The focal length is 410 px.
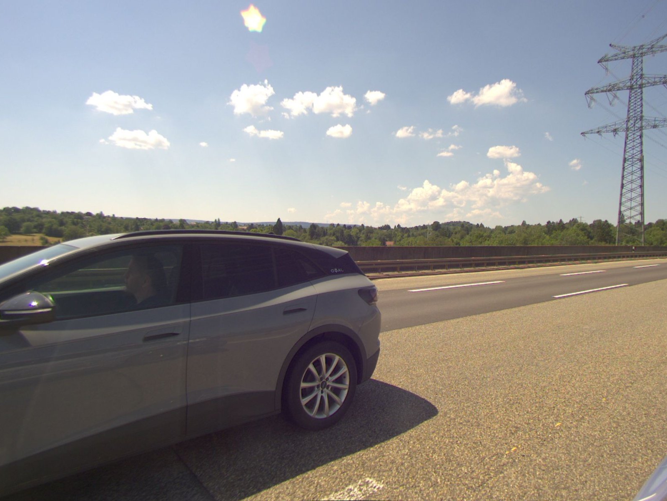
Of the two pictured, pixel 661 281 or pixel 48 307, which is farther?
pixel 661 281

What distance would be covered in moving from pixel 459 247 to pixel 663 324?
17599mm

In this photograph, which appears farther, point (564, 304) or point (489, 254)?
point (489, 254)

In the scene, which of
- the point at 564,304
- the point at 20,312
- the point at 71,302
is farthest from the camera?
the point at 564,304

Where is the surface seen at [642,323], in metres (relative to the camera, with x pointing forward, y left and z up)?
(7.87, -6.07, -1.37)

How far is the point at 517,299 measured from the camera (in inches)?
443

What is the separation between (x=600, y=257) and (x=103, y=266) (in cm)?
4292

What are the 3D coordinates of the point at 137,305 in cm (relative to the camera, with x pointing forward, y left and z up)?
(412, 189, -51)

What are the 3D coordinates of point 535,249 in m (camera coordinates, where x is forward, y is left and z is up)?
(30.97, -15.44, 0.12)

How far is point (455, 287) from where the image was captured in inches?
573

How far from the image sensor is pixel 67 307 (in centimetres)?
246

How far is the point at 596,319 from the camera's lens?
328 inches

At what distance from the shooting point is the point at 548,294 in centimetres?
1241

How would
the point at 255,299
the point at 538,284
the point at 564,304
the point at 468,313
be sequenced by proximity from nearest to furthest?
the point at 255,299, the point at 468,313, the point at 564,304, the point at 538,284

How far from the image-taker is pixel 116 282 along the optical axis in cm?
263

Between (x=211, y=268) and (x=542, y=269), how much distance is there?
82.9ft

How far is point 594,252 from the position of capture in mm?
35005

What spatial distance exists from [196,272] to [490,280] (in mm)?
15927

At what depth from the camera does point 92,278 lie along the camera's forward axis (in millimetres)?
2694

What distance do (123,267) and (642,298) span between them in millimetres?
13417

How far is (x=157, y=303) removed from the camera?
4169 mm

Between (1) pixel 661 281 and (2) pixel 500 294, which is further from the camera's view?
(1) pixel 661 281

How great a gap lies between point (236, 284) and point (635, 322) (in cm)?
830
